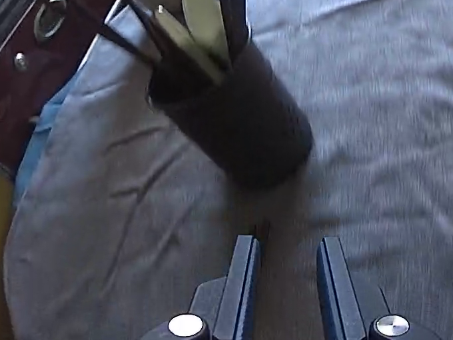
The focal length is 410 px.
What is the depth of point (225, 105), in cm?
23.7
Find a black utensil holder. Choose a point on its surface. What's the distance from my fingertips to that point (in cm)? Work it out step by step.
Where the fingertips would meet: at (286, 253), depth ~ 12.9 cm
Black utensil holder: at (248, 123), depth ~ 25.3 cm
Ahead = object depth - fingertip depth = 25.3 - 12.9 = 12.4 cm
Right of the fingertips ~ -2.3 cm
Down from the fingertips ~ -4.7 cm
Straight-line distance = sqrt(ahead**2 + right**2 + down**2) = sqrt(12.4**2 + (-2.3)**2 + (-4.7)**2) = 13.5 cm
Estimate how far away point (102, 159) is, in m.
0.429
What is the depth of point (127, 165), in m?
0.397
